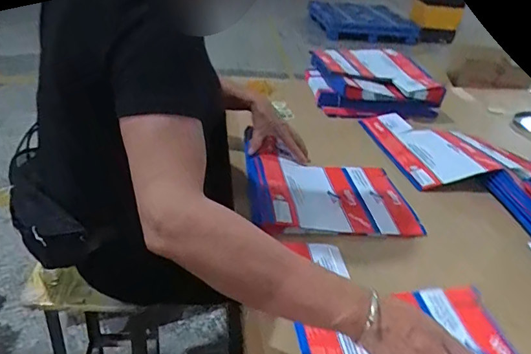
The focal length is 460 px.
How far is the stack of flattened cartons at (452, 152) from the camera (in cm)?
112.9
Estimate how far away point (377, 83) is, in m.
1.334
